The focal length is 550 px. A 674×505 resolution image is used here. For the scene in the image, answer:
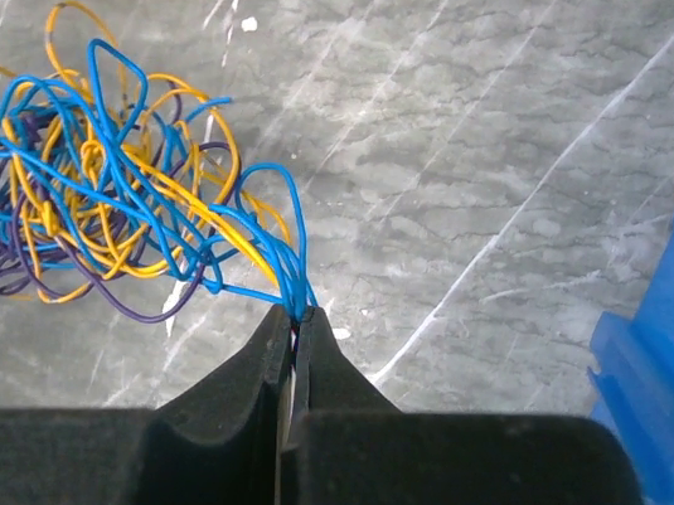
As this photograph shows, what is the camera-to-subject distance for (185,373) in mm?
275

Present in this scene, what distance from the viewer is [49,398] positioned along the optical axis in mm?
303

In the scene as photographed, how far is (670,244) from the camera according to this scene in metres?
0.202

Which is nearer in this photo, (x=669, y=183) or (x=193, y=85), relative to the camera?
(x=669, y=183)

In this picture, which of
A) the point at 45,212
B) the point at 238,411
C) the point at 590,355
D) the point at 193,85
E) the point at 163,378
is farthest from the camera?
the point at 163,378

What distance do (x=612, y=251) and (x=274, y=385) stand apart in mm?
174

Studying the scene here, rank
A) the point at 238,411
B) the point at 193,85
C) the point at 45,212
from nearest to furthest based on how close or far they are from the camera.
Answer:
the point at 238,411 < the point at 45,212 < the point at 193,85

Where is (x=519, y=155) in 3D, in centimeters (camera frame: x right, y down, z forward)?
(7.2, -3.8, 21.7)

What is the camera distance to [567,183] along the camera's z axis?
0.214 metres

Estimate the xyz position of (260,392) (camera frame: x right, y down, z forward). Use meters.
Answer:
(-0.012, 0.022, 0.084)

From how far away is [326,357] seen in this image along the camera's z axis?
0.102 meters

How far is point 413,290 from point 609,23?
0.126m

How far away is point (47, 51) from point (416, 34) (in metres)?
0.182

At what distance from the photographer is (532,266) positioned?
0.731 feet

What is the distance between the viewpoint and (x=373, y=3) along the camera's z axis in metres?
0.222

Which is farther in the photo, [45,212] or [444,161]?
[444,161]

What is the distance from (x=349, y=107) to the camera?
0.232m

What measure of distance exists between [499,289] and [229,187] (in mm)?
125

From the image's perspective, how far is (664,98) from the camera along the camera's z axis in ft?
0.660

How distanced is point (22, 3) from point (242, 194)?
0.153 m

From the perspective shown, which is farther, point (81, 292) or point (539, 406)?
point (81, 292)

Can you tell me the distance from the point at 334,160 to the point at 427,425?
0.690 feet

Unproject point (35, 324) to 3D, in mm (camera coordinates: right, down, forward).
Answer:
(-167, 40, 297)
